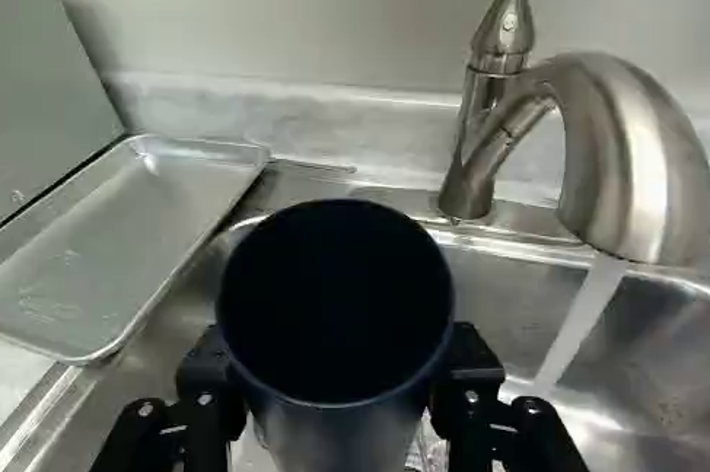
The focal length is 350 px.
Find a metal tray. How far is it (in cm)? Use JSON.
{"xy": [75, 271], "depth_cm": 35.8}
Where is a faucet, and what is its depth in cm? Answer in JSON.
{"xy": [637, 198], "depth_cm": 12.3}
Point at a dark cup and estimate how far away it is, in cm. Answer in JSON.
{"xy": [337, 297], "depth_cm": 17.4}
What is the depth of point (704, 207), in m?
0.119
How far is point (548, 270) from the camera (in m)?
0.345
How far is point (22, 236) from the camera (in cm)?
38.6
